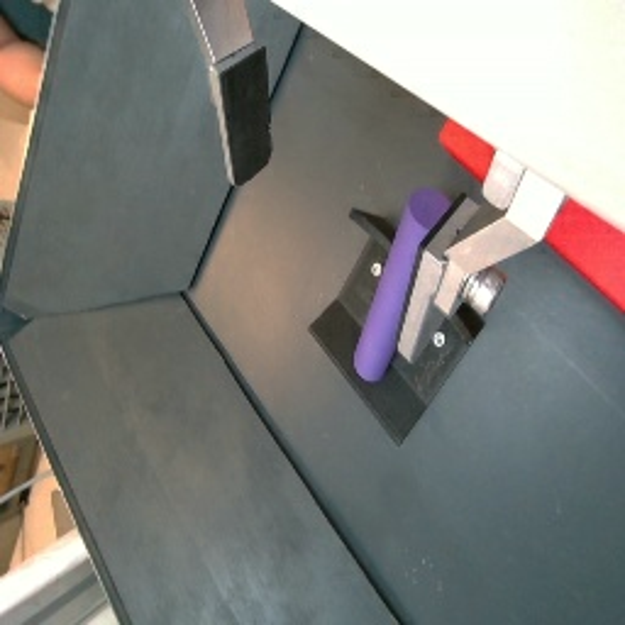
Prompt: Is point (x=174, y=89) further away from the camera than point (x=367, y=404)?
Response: Yes.

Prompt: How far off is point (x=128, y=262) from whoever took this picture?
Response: 48.2 centimeters.

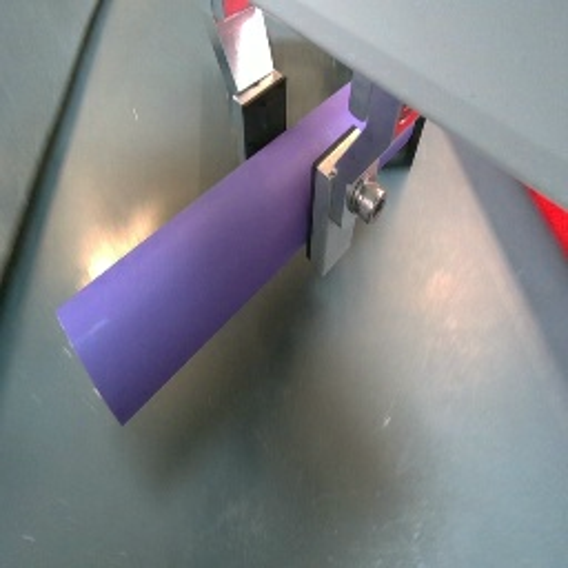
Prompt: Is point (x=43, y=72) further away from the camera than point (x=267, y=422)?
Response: Yes.

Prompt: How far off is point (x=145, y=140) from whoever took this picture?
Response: 22.6 centimeters.

